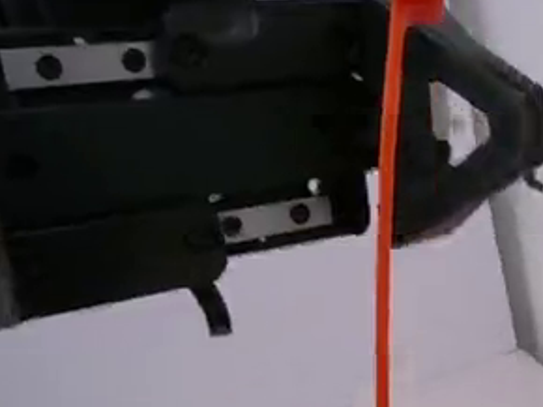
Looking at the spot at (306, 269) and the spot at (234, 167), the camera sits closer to the spot at (234, 167).
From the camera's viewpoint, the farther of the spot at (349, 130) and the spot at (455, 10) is the spot at (455, 10).
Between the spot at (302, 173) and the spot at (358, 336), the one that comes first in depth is the spot at (302, 173).
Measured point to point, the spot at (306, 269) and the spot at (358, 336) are 4.2 inches apart.
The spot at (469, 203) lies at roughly 6.4 inches from the camera.
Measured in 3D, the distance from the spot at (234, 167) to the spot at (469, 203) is 2.6 inches.
